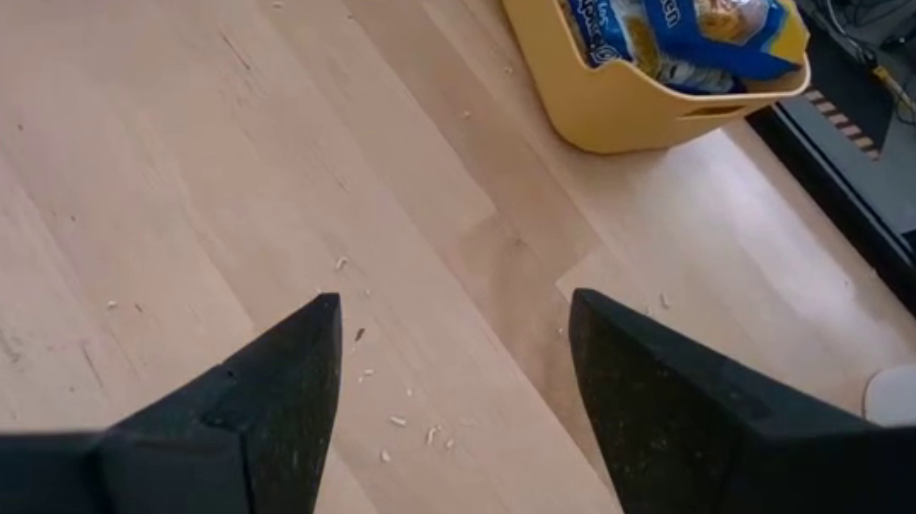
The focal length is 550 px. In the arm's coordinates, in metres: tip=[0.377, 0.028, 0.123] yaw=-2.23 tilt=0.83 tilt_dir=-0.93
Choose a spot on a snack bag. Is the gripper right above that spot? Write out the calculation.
Snack bag: pixel (719, 2)
Where the gripper would land: (334, 403)
Error right in the image ≈ 0.157 m
Error up in the image ≈ 0.179 m
Image right, in the arm's axes = (cos(yaw), sin(yaw)) = (cos(-2.23), sin(-2.23)) = (-0.612, -0.790)
Image up, in the arm's axes = (-sin(yaw), cos(yaw)) = (0.790, -0.612)
Move = error right × image right + error up × image up = 0.157 × (-0.612, -0.790) + 0.179 × (0.790, -0.612) = (0.045, -0.234) m
Target = tip + move = (0.377, 0.028) + (0.045, -0.234) = (0.422, -0.206) m
Length of the move = √(0.045² + (-0.234)²) = 0.238 m
Lined up (within 0.02 m)? 0.238 ≥ 0.02, so no
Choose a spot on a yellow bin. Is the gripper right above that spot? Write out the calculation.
Yellow bin: pixel (617, 113)
Where the gripper would land: (334, 403)
Error right in the image ≈ 0.137 m
Error up in the image ≈ 0.150 m
Image right, in the arm's axes = (cos(yaw), sin(yaw)) = (cos(-2.23), sin(-2.23)) = (-0.612, -0.790)
Image up, in the arm's axes = (-sin(yaw), cos(yaw)) = (0.790, -0.612)
Move = error right × image right + error up × image up = 0.137 × (-0.612, -0.790) + 0.150 × (0.790, -0.612) = (0.035, -0.200) m
Target = tip + move = (0.377, 0.028) + (0.035, -0.200) = (0.412, -0.172) m
Length of the move = √(0.035² + (-0.200)²) = 0.203 m
Lined up (within 0.02 m)? 0.203 ≥ 0.02, so no
